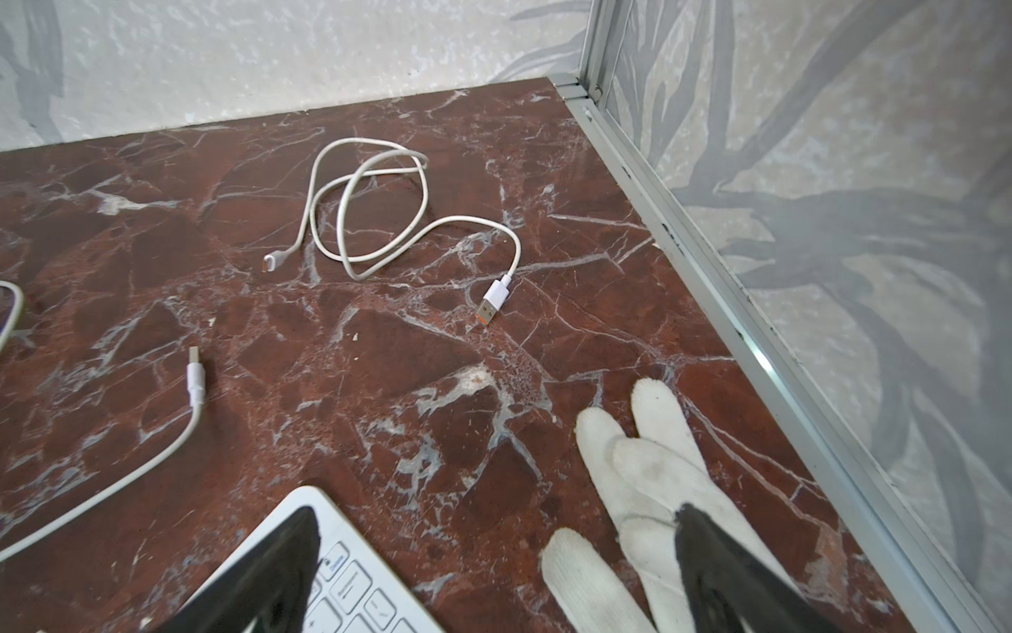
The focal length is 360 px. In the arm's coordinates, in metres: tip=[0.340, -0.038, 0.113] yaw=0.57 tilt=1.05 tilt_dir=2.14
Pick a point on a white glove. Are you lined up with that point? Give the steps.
White glove: at (630, 476)
Where the gripper would land, going straight down: (495, 547)
Offset right in the picture ≈ 0.073 m
Offset up in the picture ≈ 0.030 m
Picture right, in the arm's axes = (cos(yaw), sin(yaw)) = (cos(0.57), sin(0.57)) = (0.842, 0.540)
Picture up, in the arm's axes = (-sin(yaw), cos(yaw)) = (-0.540, 0.842)
Move = offset right × picture right + offset up × picture up = 0.073 × (0.842, 0.540) + 0.030 × (-0.540, 0.842) = (0.045, 0.065) m
New position = tip + move = (0.340, -0.038) + (0.045, 0.065) = (0.385, 0.027) m
Distance to move = √(0.045² + 0.065²) = 0.079 m
Lined up (within 0.02 m)? 0.079 ≥ 0.02, so no
